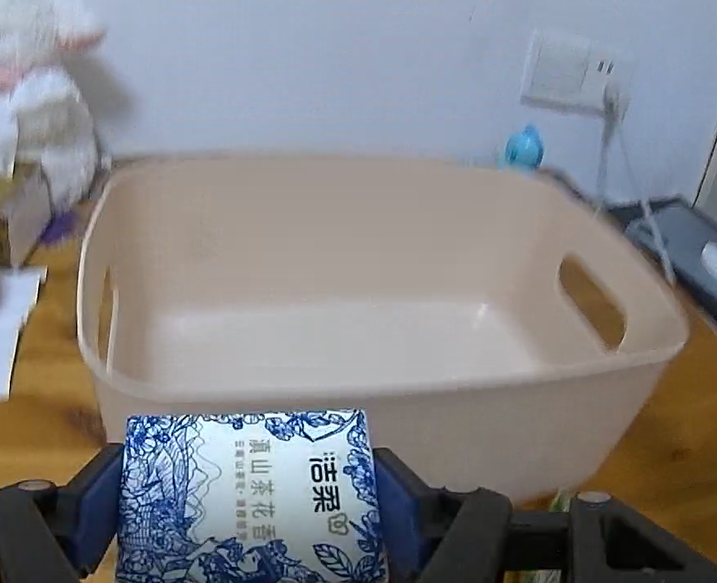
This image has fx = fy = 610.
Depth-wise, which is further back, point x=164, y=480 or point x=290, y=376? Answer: point x=290, y=376
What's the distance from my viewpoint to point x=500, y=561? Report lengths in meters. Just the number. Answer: 0.082
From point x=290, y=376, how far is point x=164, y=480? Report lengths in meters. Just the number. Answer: 0.252
